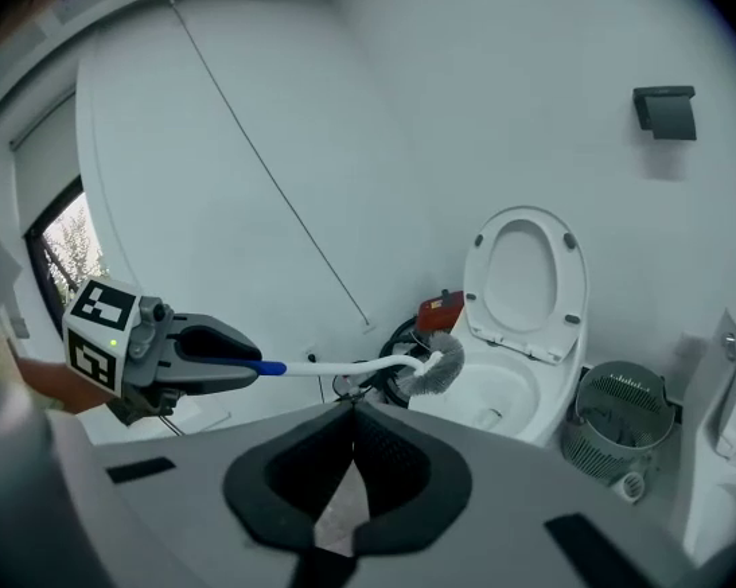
Which is closest to the camera between point column 499, row 287 and point column 450, row 145? Format: JSON
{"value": "point column 499, row 287"}
Identify whichever of the bowl at pixel column 499, row 388 and point column 267, row 225 lies farther from the camera. Format: JSON
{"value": "point column 267, row 225"}
In this image, is point column 483, row 135 over 30 centimeters away from the camera? Format: JSON
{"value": true}
distance from camera to point column 236, row 238 (cm)? A rough figure will do. Format: JSON
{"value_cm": 73}
